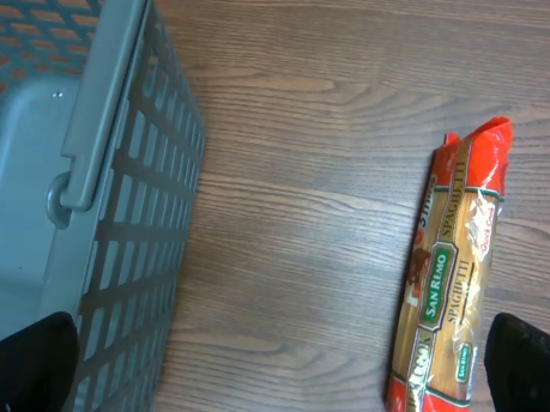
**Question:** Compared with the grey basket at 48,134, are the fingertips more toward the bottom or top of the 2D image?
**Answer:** bottom

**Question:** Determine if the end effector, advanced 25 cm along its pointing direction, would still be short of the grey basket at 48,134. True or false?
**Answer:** true

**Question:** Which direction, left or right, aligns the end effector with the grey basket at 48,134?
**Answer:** left

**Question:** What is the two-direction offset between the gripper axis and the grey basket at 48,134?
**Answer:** left by 26.1 cm / down by 5.8 cm

